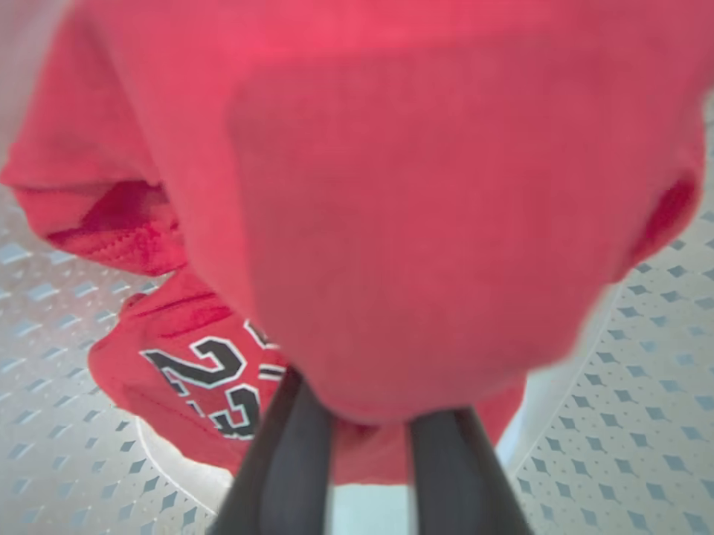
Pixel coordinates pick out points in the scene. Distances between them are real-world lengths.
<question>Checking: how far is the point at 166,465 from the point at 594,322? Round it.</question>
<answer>Straight line: 9 in.</answer>
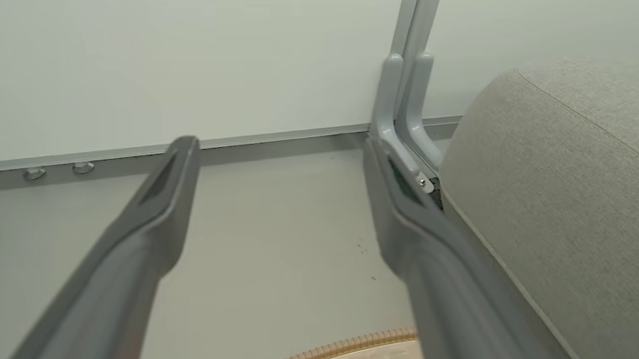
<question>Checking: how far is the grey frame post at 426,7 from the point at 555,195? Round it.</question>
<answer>Straight line: 16 in.</answer>
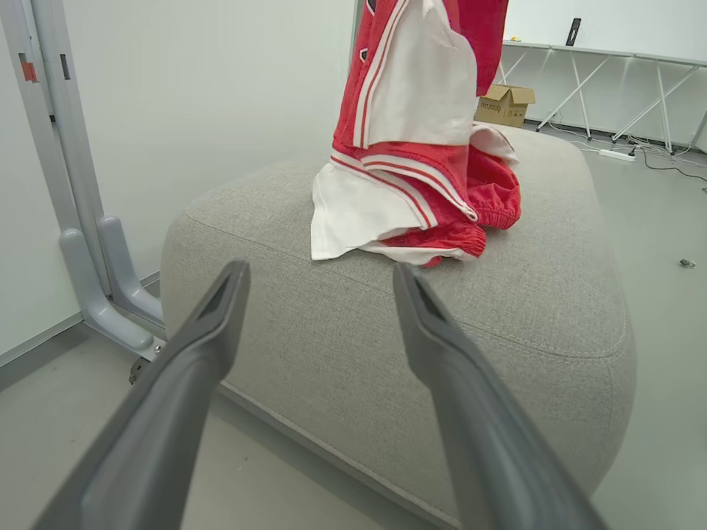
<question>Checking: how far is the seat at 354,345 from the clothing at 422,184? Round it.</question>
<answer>Straight line: 7 in.</answer>
